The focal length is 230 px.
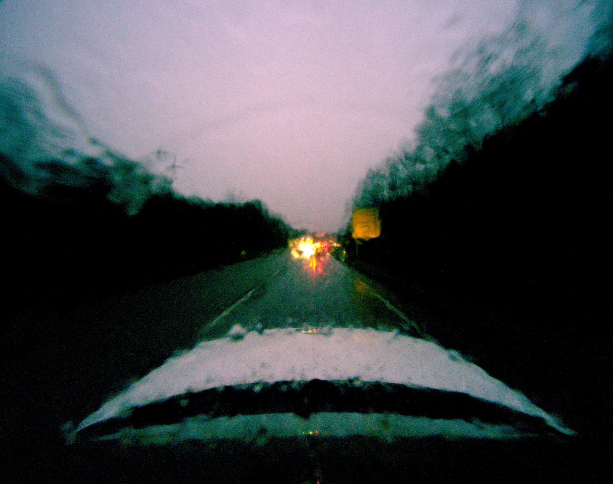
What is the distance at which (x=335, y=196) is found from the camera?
19784 millimetres

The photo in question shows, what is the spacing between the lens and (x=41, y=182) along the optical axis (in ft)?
32.4

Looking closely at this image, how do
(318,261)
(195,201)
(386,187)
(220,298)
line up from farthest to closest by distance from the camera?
(318,261)
(195,201)
(386,187)
(220,298)

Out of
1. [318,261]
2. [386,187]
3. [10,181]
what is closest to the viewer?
[10,181]

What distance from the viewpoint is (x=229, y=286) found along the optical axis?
8081 millimetres

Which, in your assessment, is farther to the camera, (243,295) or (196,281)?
(196,281)

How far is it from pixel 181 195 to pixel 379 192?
18.4 meters

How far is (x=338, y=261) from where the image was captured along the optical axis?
20.0 m

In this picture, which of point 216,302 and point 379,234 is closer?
point 216,302

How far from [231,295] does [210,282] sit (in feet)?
9.62

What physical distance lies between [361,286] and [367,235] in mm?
4355

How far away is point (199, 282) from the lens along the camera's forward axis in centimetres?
897

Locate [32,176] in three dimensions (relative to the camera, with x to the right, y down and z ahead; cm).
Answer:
(-1195, -272, 983)

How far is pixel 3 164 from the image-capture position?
25.9ft

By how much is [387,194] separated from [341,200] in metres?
3.81

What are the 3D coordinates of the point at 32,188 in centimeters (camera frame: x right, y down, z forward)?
(-1197, -222, 986)

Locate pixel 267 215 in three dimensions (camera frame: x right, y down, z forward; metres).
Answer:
(-10.46, -6.04, 55.41)

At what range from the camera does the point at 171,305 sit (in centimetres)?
585

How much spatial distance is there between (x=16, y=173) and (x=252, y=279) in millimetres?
9530

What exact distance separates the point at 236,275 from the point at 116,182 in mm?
9619

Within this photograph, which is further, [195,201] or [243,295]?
[195,201]

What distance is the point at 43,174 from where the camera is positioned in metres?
10.1

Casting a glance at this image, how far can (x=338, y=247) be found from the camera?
1984cm
